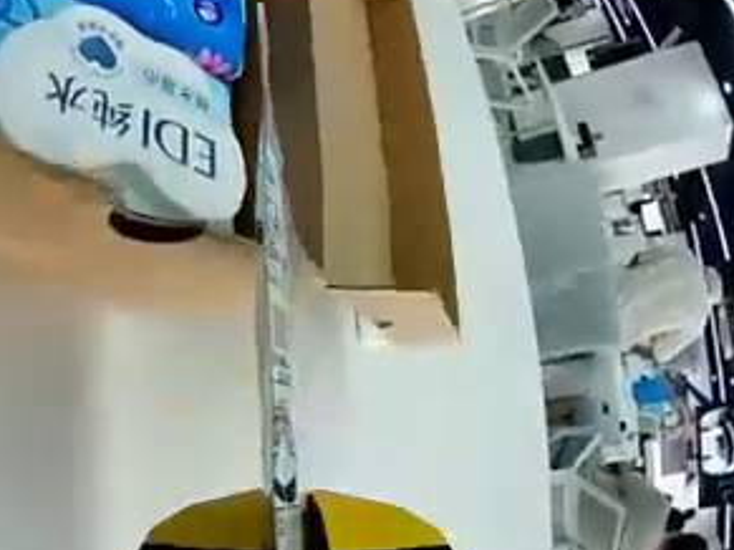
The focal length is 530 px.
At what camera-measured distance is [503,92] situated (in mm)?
2546

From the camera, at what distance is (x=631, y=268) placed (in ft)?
7.172

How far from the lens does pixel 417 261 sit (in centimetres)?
35.7

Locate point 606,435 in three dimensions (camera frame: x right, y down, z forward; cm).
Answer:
(118.8, 76.7, 233.0)

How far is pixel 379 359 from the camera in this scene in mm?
436

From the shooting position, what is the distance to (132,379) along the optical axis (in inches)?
8.90

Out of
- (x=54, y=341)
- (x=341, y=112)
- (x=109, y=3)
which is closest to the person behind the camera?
(x=109, y=3)

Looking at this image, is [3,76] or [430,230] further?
[430,230]

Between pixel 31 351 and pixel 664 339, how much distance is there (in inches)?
96.44

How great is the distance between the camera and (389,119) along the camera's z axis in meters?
0.389

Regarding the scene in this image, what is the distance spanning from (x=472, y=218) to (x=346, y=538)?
0.718m

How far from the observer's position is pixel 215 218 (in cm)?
19.5

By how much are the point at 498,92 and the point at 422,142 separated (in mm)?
2407

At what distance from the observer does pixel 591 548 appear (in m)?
1.936

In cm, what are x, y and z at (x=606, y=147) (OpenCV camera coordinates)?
(230.9, -115.5, 459.7)

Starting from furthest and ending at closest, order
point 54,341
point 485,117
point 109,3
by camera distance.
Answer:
point 485,117, point 54,341, point 109,3

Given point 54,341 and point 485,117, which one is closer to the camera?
point 54,341

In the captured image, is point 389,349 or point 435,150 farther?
point 389,349

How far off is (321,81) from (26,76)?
145 millimetres

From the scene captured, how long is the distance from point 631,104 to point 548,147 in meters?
1.756

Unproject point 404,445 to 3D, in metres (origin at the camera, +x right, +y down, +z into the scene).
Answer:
(0.036, 0.148, 0.449)

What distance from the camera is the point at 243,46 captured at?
23.9cm

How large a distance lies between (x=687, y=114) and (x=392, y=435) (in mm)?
5123
